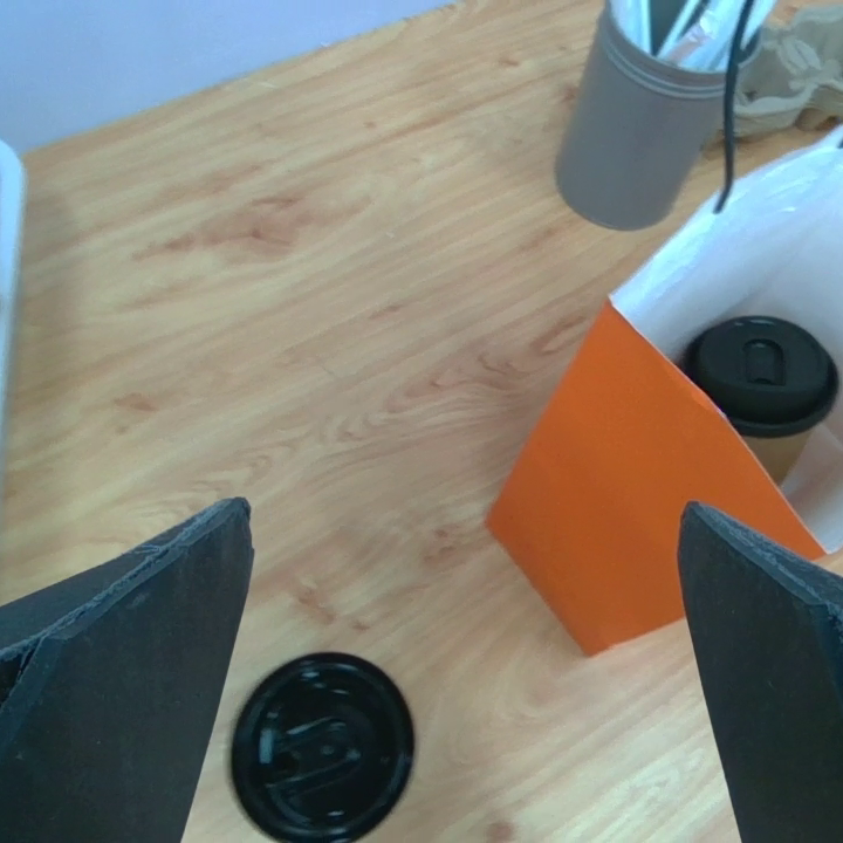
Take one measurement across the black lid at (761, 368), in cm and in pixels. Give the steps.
Real size ≈ 7.8 cm
Opposite edges: (722, 323), (812, 425)
Size in pixels = √((812 - 722)² + (425 - 323)²) = 136 px
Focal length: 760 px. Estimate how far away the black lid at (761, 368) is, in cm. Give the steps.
Depth = focal length · real size / size in pixels = 760 · 7.8 / 136 = 43.6 cm
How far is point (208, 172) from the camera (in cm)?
59.2
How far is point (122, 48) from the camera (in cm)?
55.8
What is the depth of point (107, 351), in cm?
52.0
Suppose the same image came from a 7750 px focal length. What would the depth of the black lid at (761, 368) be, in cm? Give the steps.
Depth = focal length · real size / size in pixels = 7750 · 7.8 / 136 = 444.5 cm
